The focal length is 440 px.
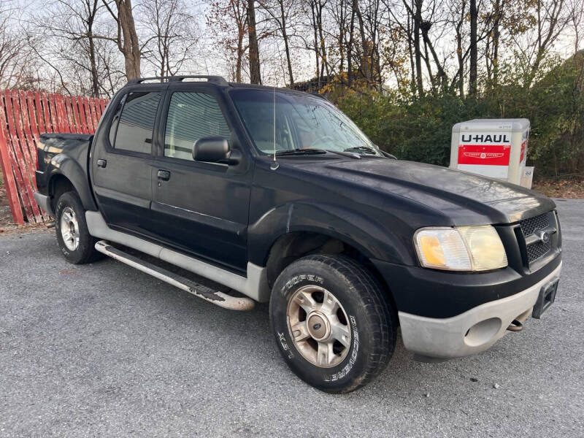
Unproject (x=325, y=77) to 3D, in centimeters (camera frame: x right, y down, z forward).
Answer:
(139, -590, 1838)

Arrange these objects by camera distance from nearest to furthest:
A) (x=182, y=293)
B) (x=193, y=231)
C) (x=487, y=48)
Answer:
1. (x=193, y=231)
2. (x=182, y=293)
3. (x=487, y=48)

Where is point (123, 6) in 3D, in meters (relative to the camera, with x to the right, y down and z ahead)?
(-6.68, -8.41, 17.39)

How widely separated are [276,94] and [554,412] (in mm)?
2814

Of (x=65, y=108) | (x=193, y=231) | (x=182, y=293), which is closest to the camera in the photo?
(x=193, y=231)

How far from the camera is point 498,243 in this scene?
7.29ft

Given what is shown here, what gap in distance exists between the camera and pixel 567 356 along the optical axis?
2.93m

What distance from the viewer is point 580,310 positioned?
365 centimetres

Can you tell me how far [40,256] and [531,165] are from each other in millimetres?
10937

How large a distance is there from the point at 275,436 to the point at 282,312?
0.71m

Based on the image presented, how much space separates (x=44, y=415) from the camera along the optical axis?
7.45ft

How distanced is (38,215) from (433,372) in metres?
6.81

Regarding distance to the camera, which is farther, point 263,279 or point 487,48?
point 487,48

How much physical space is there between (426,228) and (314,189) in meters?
0.70

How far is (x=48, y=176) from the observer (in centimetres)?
497

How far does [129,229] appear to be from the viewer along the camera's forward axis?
13.1ft

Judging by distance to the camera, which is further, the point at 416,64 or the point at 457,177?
the point at 416,64

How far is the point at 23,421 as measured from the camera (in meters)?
2.22

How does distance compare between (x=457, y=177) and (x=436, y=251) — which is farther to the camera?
(x=457, y=177)

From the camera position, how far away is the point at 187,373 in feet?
8.89

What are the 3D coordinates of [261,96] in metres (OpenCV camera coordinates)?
(-0.23, -0.95, 3.41)

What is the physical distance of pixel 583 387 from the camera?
2.58 metres

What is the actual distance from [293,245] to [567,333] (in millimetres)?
2181
